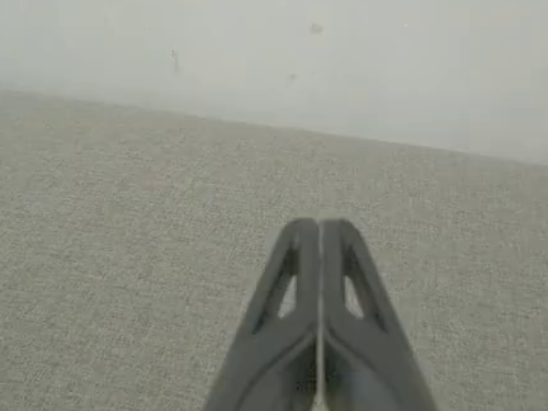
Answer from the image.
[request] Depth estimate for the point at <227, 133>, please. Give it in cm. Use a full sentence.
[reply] The camera is separated from the point at <227, 133> by 45.8 centimeters.
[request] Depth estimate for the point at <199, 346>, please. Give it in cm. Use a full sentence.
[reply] The camera is separated from the point at <199, 346> by 27.6 centimeters.
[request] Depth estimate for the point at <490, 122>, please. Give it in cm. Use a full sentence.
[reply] The camera is separated from the point at <490, 122> by 52.5 centimeters.
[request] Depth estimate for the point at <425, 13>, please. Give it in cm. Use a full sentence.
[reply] The camera is separated from the point at <425, 13> by 48.8 centimeters.
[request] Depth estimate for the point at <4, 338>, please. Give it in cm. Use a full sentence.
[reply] The camera is separated from the point at <4, 338> by 27.8 centimeters.
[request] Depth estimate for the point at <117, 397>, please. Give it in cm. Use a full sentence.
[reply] The camera is separated from the point at <117, 397> by 25.4 centimeters.
